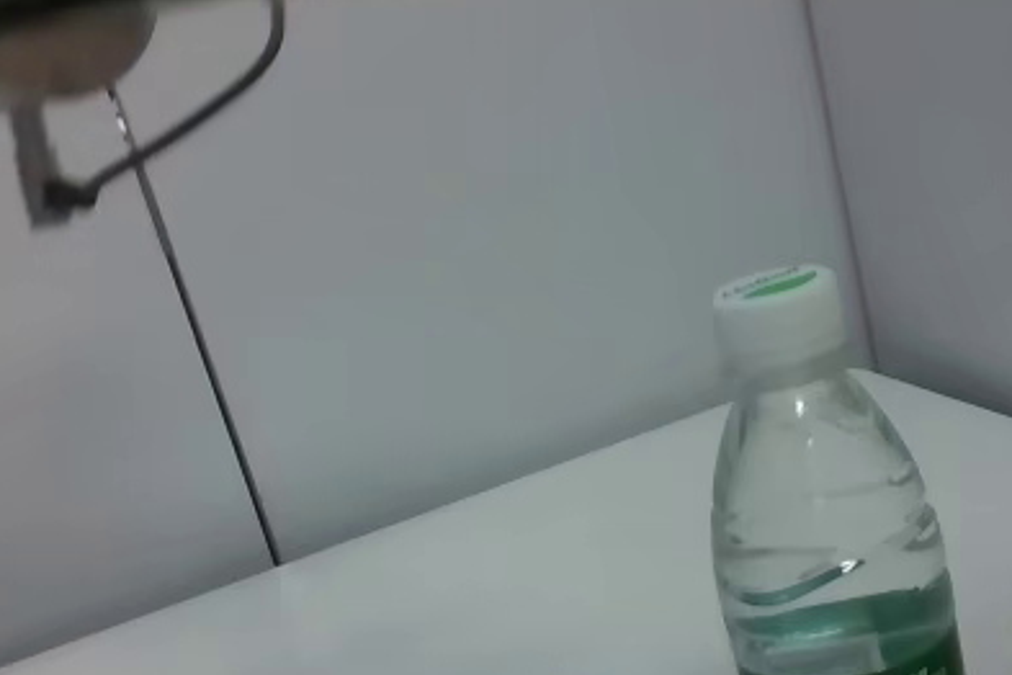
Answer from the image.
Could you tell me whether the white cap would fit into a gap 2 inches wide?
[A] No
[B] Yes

B

